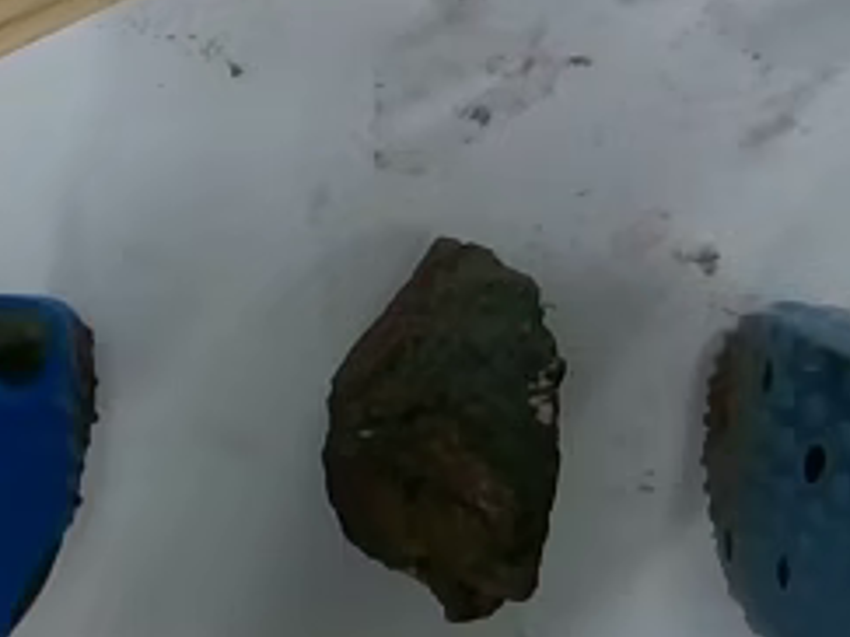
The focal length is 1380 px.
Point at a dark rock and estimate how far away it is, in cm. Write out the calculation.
Pixel: (438, 453)
Endpoints: (432, 591), (457, 242)
Apparent size = sqrt((457 - 432)^2 + (591 - 242)^2) = 350 px
Real size ≈ 2.8 cm
Depth = focal length * real size / apparent size = 1380 * 2.8 / 350 = 11.0 cm
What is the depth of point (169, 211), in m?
0.116
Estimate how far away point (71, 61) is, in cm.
11.2
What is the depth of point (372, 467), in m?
0.106
